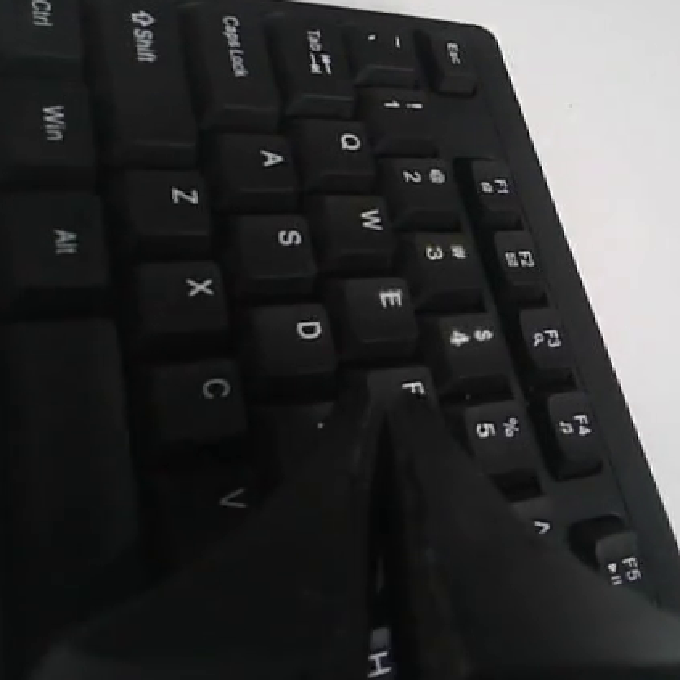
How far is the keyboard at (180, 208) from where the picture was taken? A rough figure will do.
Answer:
Approximately 6 inches.
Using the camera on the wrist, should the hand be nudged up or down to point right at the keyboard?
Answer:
The gripper should go up.
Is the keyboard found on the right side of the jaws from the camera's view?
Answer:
No.
